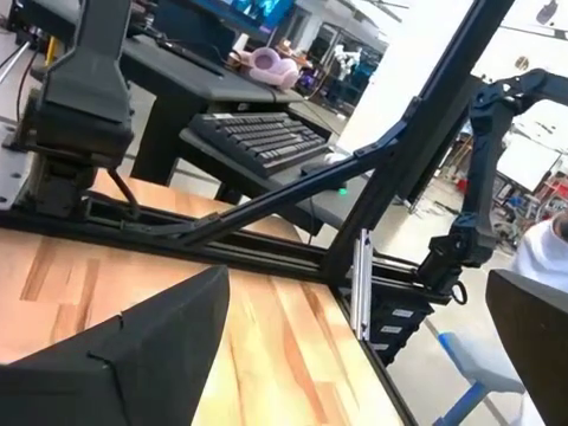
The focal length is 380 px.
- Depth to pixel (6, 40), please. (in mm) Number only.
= 3251
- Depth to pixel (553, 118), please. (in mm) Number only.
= 3689
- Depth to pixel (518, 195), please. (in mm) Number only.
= 3871
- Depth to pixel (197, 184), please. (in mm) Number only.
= 733
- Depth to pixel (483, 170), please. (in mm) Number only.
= 588
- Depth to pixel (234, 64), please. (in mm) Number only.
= 984
